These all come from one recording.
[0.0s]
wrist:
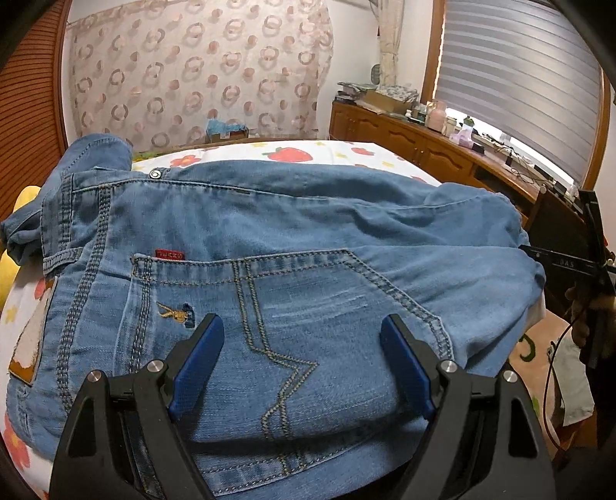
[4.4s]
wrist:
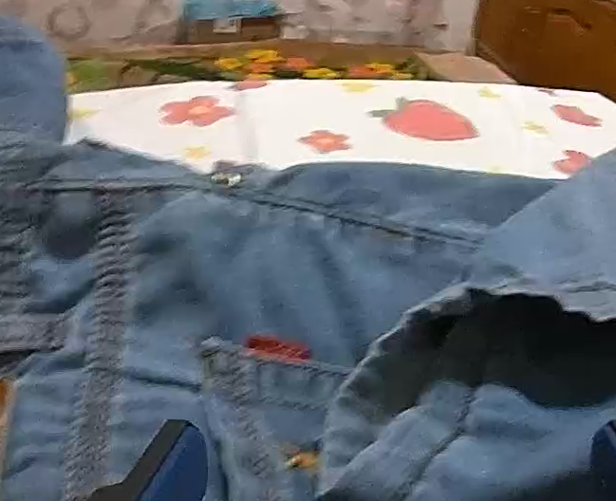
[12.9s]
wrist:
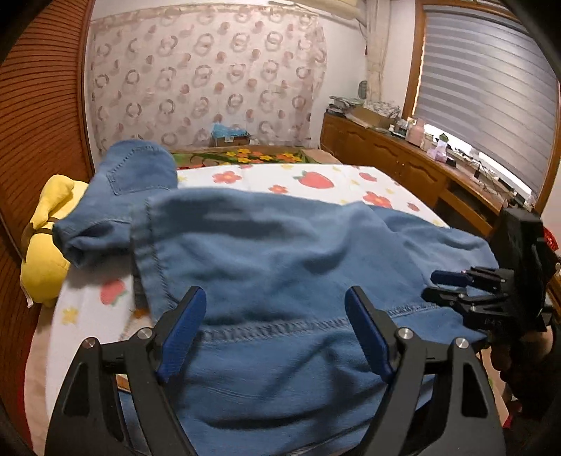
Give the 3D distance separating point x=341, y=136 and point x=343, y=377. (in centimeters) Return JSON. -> {"value_cm": 216.0}
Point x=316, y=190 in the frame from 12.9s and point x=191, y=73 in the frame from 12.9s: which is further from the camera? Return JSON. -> {"value": "point x=191, y=73 in the frame from 12.9s"}
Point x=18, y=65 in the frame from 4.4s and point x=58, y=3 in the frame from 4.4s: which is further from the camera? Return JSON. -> {"value": "point x=58, y=3 in the frame from 4.4s"}
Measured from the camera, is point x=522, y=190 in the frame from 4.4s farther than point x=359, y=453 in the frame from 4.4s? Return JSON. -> {"value": true}
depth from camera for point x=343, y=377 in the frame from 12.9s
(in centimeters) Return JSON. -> {"value_cm": 11.0}
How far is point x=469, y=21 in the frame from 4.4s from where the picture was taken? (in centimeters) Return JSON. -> {"value_cm": 221.9}
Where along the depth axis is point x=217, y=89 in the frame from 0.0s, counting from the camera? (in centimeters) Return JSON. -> {"value_cm": 147.7}
